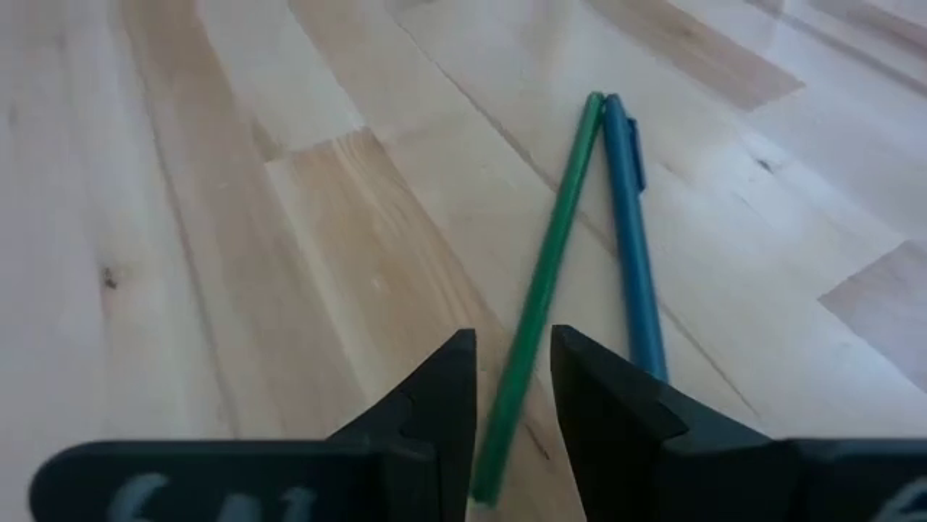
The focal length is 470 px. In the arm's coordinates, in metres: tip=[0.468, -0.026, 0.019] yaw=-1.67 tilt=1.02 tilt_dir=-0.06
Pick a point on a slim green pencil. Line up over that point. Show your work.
Slim green pencil: at (523, 353)
Where the gripper would land: (510, 385)
Offset right in the image ≈ 0.004 m
Offset up in the image ≈ 0.009 m
Image right, in the arm's axes = (cos(yaw), sin(yaw)) = (cos(-1.67), sin(-1.67)) = (-0.099, -0.995)
Image up, in the arm's axes = (-sin(yaw), cos(yaw)) = (0.995, -0.099)
Move = offset right · image right + offset up · image up = 0.004 · (-0.099, -0.995) + 0.009 · (0.995, -0.099) = (0.009, -0.005) m
Goal = tip + move = (0.468, -0.026) + (0.009, -0.005) = (0.477, -0.031) m
Length of the move = √(0.009² + (-0.005)²) = 0.010 m
Already lined up (within 0.02 m)? 0.010 < 0.02, so yes
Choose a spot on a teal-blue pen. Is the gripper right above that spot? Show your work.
Teal-blue pen: at (623, 145)
Where the gripper would land: (510, 385)
Offset right in the image ≈ 0.047 m
Offset up in the image ≈ 0.091 m
Image right, in the arm's axes = (cos(yaw), sin(yaw)) = (cos(-1.67), sin(-1.67)) = (-0.099, -0.995)
Image up, in the arm's axes = (-sin(yaw), cos(yaw)) = (0.995, -0.099)
Move = offset right · image right + offset up · image up = 0.047 · (-0.099, -0.995) + 0.091 · (0.995, -0.099) = (0.086, -0.056) m
Goal = tip + move = (0.468, -0.026) + (0.086, -0.056) = (0.554, -0.082) m
Length of the move = √(0.086² + (-0.056)²) = 0.103 m
Lined up (within 0.02 m)? 0.103 ≥ 0.02, so no
